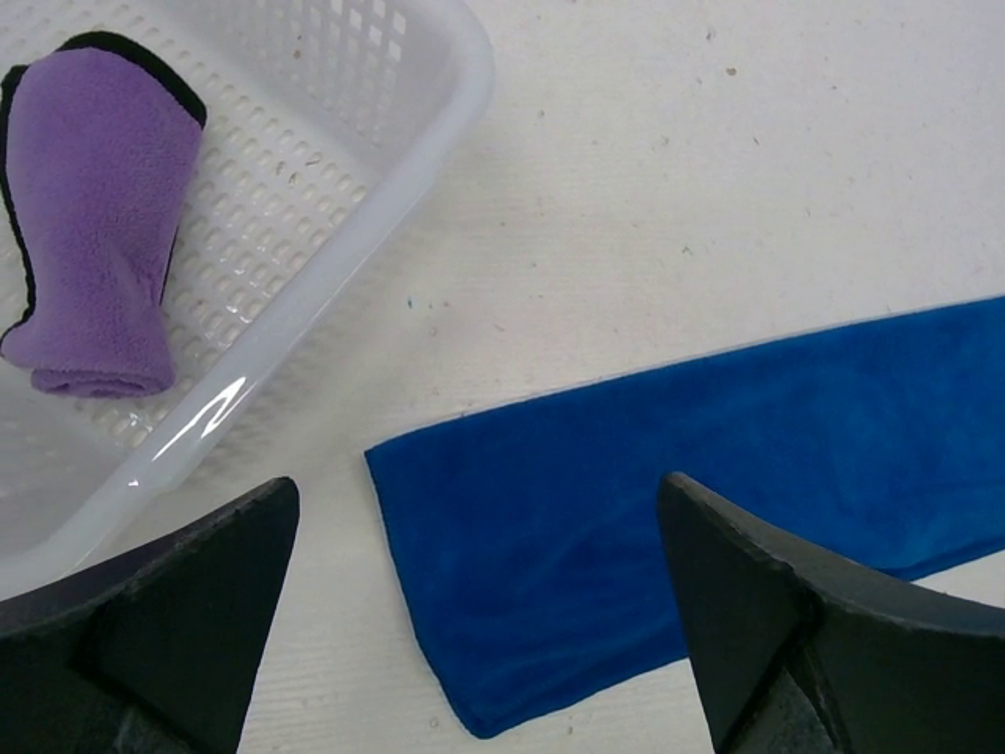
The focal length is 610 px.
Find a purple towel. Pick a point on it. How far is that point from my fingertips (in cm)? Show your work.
Where the fingertips would meet: pixel (478, 483), depth: about 14.8 cm
Purple towel: pixel (102, 124), depth: about 24.0 cm
Forward = object depth - fingertip depth = 24.0 - 14.8 = 9.2 cm
Right of the fingertips: about -15.5 cm
Down from the fingertips: about -12.6 cm
Distance = sqrt(forward^2 + right^2 + down^2) = sqrt(9.2^2 + (-15.5)^2 + (-12.6)^2) = 22.0 cm
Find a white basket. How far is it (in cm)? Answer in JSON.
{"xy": [343, 101], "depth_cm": 29.4}
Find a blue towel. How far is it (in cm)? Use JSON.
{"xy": [856, 435], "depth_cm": 33.9}
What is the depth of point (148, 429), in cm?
27.7
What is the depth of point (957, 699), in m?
0.05
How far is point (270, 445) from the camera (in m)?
0.29
